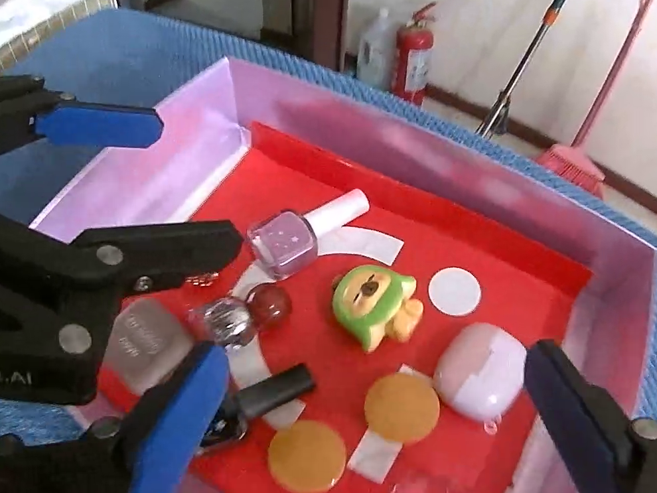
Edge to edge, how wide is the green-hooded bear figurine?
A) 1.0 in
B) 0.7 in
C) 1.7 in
C

